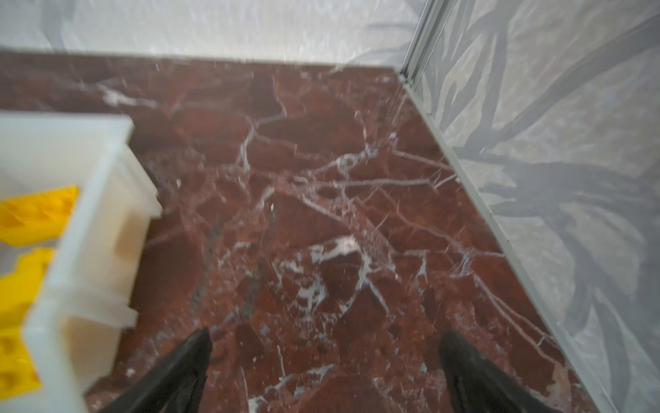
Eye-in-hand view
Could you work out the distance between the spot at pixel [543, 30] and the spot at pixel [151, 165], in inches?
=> 18.6 inches.
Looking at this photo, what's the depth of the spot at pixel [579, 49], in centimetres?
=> 24.6 centimetres.
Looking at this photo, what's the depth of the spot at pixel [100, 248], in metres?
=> 0.145 metres.
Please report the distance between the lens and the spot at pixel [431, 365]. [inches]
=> 7.5 inches.
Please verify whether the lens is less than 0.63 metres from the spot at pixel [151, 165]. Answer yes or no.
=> Yes.
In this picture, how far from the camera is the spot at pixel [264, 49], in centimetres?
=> 41.7 centimetres.
